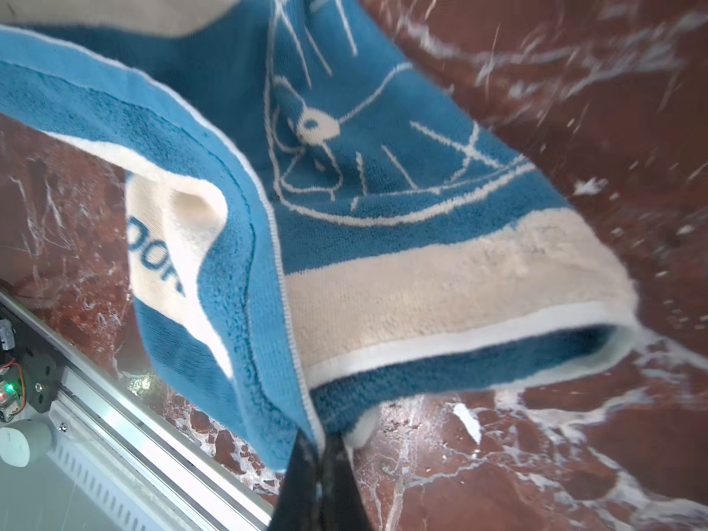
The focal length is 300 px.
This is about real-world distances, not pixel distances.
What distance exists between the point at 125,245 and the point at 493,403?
34.3cm

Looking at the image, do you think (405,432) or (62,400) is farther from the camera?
(62,400)

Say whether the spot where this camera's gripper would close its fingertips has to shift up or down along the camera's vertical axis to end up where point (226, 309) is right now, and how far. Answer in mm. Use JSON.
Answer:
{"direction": "up", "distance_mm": 36}

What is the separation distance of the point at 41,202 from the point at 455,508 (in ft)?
1.598

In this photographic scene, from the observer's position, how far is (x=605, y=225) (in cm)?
20.0

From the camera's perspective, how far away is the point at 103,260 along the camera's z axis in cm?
27.9

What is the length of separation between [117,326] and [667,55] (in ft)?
1.498

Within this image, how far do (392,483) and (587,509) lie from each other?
120mm

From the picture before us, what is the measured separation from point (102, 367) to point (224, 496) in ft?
0.587

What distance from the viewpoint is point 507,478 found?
216 mm

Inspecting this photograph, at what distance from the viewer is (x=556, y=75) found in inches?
7.90

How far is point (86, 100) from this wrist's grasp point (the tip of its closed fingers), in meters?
0.160

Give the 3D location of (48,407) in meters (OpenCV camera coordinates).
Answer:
(-0.351, 0.153, 0.298)

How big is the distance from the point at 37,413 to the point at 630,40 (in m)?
0.606

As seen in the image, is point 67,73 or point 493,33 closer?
point 67,73

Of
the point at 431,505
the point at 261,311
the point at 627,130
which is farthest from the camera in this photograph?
the point at 431,505

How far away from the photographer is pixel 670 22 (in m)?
0.190

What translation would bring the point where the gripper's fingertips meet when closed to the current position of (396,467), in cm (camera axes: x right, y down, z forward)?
(4.4, 9.1, 13.7)

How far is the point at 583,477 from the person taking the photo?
20.8cm

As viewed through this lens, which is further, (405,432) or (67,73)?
(405,432)

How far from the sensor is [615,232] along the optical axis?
0.199 metres

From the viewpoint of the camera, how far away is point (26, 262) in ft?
0.996

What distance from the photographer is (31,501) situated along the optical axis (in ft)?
1.031

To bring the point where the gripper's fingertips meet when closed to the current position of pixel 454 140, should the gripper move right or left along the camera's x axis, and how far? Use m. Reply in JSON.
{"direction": "right", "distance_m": 0.072}

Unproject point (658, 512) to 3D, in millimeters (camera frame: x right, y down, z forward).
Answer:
(178, 137, 202)

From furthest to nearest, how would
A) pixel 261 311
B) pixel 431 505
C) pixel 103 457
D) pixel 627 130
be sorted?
pixel 103 457, pixel 431 505, pixel 627 130, pixel 261 311

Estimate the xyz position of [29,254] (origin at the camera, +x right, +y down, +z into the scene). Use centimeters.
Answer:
(-38.0, -1.3, 30.2)
